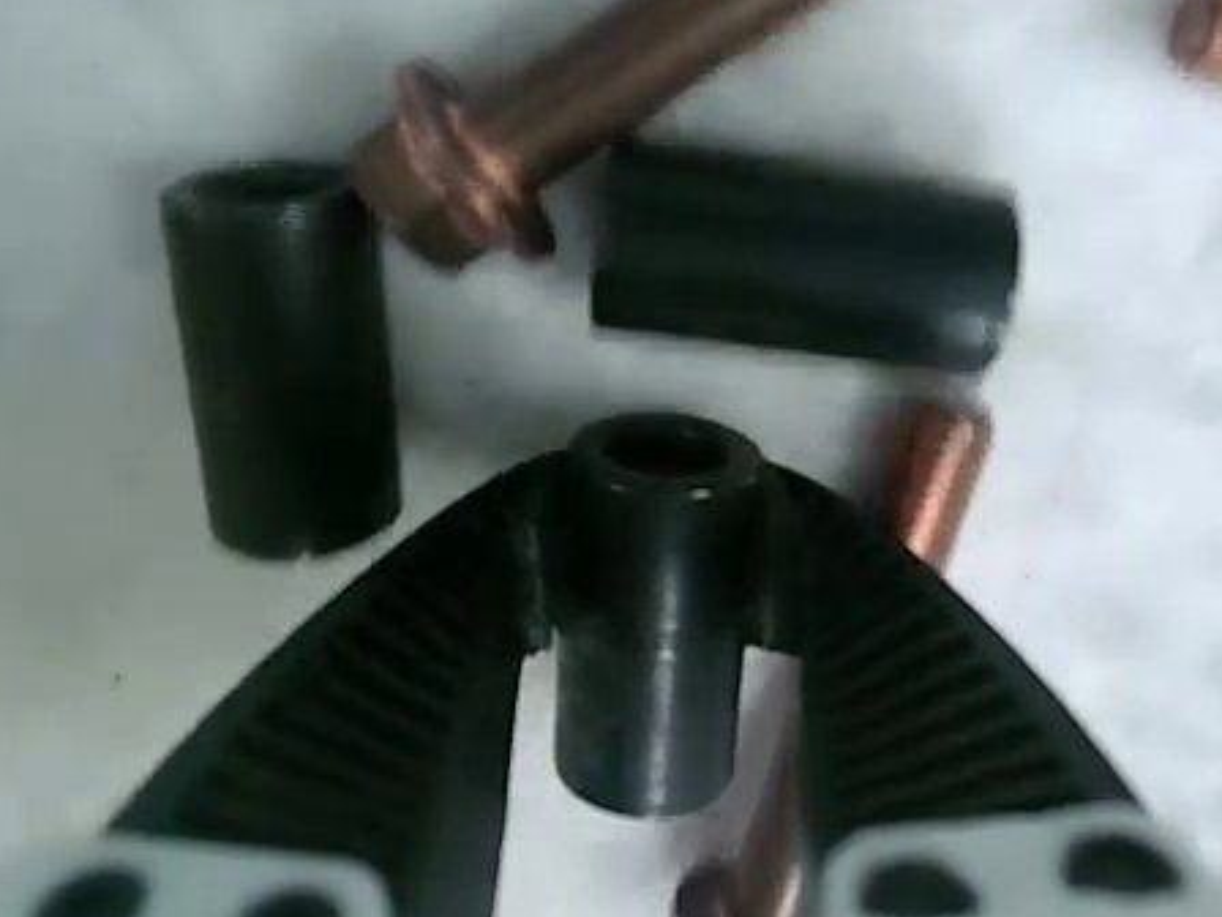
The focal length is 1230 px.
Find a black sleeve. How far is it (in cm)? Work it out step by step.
Position in the image: (656, 618)
Opposite edges: (545, 617), (774, 613)
Apparent size = sqrt((774 - 545)^2 + (617 - 613)^2) = 229 px
Real size ≈ 2.2 cm
Distance = focal length * real size / apparent size = 1230 * 2.2 / 229 = 11.8 cm
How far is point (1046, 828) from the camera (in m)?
0.080
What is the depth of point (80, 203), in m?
0.129
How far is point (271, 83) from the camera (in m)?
0.124
